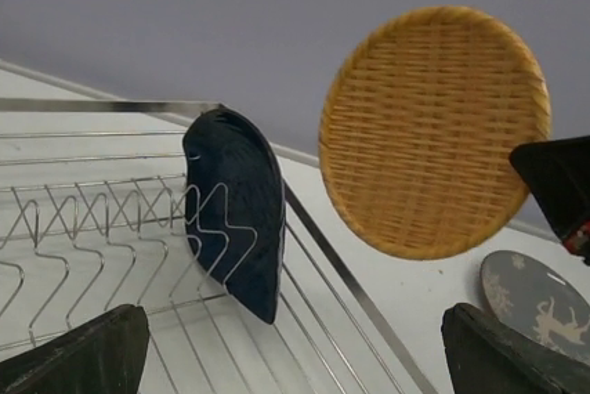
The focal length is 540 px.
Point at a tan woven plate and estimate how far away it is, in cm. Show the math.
Location: (430, 105)
Edges: (389, 254), (474, 10)
Span in pixels = √((474 − 389)² + (254 − 10)²) = 258 px
True span ≈ 16.6 cm
Depth = focal length × true span / span in pixels = 540 × 16.6 / 258 = 34.7 cm
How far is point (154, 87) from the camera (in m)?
0.72
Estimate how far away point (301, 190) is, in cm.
73.6
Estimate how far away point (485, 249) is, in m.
0.83
